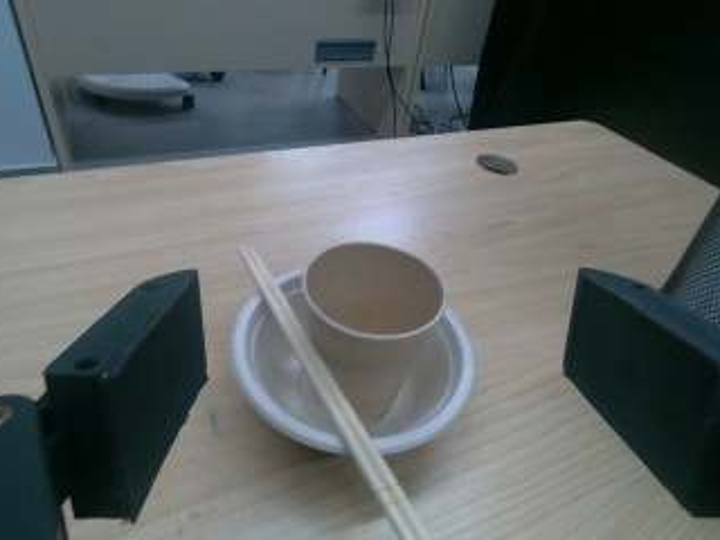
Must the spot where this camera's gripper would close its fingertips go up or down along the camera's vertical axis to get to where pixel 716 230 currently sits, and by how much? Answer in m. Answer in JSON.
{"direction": "up", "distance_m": 0.029}

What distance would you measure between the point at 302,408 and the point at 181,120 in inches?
70.78

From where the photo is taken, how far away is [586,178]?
58.5 centimetres

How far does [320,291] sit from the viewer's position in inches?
10.71

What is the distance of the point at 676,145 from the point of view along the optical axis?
1.34 metres

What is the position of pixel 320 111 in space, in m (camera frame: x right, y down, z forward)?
(-0.172, -0.682, 2.084)

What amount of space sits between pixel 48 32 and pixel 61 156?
1.100 ft

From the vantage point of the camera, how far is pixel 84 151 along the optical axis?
61.25 inches

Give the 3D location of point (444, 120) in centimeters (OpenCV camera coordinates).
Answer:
(36.2, -64.8, 212.6)

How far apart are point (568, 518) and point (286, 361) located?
175 mm

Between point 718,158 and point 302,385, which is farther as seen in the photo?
point 718,158

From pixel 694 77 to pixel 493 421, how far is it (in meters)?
1.36

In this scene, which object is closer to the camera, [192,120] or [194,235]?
[194,235]

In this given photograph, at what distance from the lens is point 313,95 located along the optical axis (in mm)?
2208

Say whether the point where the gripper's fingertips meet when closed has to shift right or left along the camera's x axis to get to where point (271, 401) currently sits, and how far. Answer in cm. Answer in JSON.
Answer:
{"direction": "left", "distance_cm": 4.8}

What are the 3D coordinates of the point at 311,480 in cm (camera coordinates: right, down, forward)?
(-2.6, 11.1, 25.5)

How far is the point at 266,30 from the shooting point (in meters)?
1.40

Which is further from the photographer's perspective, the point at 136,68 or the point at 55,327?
the point at 136,68

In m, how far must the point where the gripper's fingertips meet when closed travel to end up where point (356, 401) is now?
0.16

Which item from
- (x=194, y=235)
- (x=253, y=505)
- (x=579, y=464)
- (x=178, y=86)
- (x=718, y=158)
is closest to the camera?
(x=253, y=505)

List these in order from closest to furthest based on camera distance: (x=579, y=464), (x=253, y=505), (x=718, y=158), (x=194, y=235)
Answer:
(x=253, y=505) < (x=579, y=464) < (x=194, y=235) < (x=718, y=158)

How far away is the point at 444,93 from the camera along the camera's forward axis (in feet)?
7.76

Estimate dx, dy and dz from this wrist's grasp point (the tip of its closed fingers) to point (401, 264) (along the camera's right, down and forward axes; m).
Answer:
(0.018, -0.010, 0.162)

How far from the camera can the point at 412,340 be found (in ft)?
0.75

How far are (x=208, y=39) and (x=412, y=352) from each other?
1.39 meters

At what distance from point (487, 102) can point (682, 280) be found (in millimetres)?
1427

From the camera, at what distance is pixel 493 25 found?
146.7 centimetres
